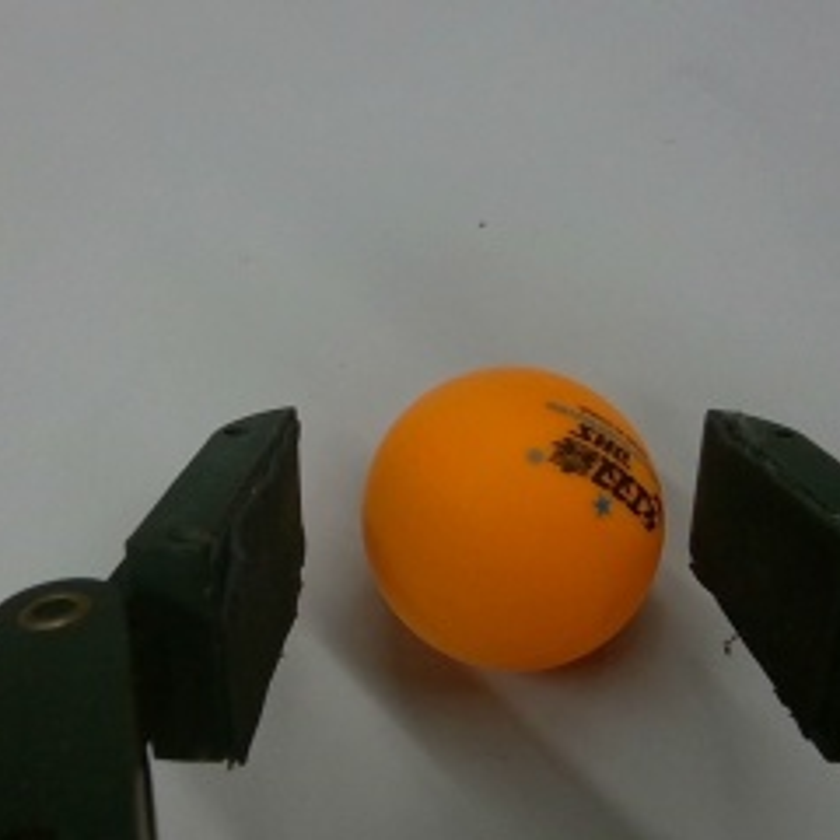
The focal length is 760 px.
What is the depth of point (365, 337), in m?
0.137
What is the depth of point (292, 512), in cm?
8.7
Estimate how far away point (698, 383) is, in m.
0.132
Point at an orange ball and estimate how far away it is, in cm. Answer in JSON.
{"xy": [512, 484], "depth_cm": 8.5}
